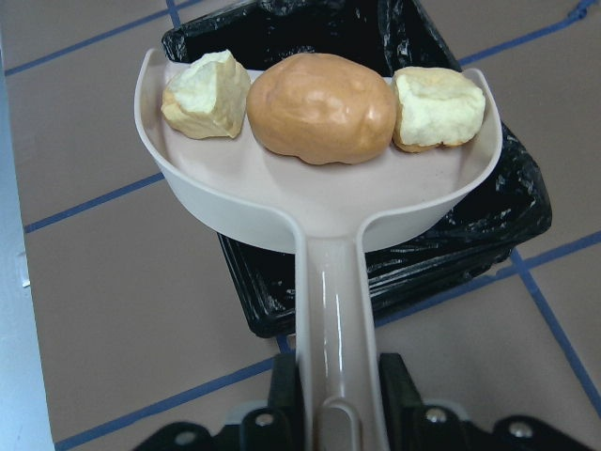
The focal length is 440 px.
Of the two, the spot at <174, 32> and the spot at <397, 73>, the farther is the spot at <174, 32>.
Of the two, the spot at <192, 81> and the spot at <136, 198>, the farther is the spot at <136, 198>.
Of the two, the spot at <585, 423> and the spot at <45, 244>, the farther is the spot at <45, 244>.
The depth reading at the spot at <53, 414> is 415 mm.
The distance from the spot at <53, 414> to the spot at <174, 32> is 380 mm.
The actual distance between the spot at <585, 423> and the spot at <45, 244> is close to 551 mm.
